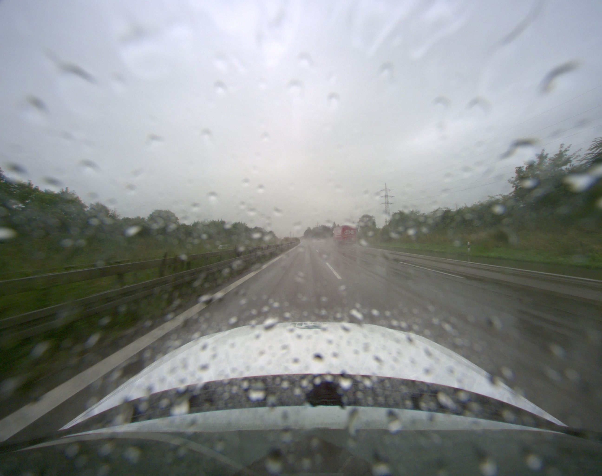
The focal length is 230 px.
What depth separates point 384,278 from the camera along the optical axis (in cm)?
839

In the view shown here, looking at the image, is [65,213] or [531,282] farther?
[65,213]

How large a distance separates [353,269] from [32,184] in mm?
45287

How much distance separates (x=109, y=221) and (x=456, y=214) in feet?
165

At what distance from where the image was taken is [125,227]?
38047 mm

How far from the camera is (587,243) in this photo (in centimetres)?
1402

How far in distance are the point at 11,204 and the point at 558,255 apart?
1878 inches

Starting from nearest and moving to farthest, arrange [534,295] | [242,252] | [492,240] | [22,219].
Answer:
1. [534,295]
2. [242,252]
3. [492,240]
4. [22,219]

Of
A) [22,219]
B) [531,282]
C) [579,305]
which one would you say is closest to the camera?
[579,305]

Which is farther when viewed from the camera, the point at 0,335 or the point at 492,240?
the point at 492,240

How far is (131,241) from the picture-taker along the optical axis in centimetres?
3545

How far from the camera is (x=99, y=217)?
33504 millimetres

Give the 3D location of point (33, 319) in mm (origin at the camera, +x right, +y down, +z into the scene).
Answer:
(-3308, 990, 2743)

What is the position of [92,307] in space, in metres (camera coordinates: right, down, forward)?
(-3.42, 1.13, 3.62)

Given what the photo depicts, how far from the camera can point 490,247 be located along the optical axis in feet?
64.3

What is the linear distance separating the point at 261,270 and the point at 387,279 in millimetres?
6211

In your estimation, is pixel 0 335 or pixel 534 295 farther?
pixel 534 295

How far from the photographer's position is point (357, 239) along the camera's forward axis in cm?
4245

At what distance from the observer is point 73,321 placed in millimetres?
3333

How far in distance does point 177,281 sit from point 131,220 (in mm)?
47760

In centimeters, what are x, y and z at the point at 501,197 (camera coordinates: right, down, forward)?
(2161, -425, 2484)

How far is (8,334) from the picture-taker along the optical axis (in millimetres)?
2580

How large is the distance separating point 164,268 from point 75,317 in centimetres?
279
